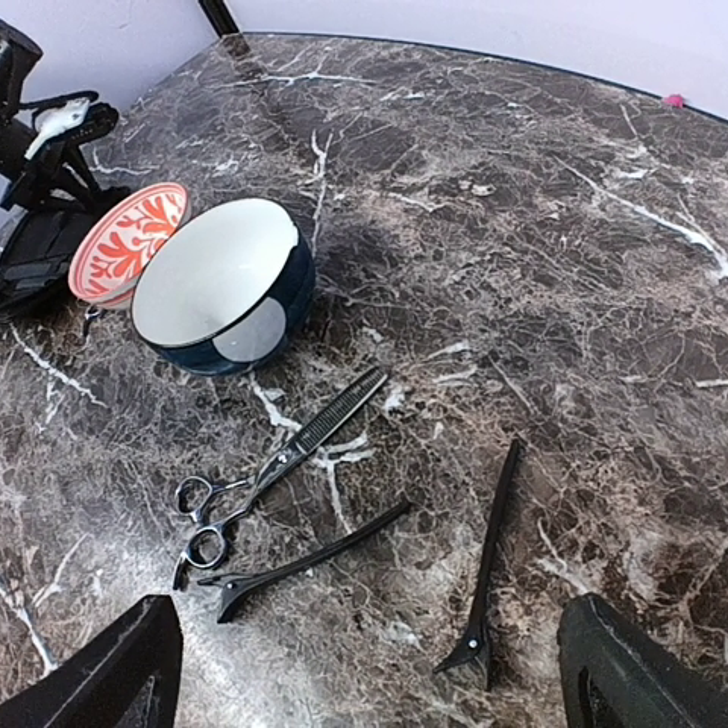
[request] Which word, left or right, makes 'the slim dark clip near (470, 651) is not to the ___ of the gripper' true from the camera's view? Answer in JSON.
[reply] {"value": "left"}
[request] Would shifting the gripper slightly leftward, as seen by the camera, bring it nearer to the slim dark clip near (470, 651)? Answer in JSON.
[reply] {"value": "no"}
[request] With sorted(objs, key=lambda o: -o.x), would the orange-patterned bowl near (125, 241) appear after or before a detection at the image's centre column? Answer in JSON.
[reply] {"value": "after"}
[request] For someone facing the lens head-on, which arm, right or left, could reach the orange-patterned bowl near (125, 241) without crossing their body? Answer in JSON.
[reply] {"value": "right"}
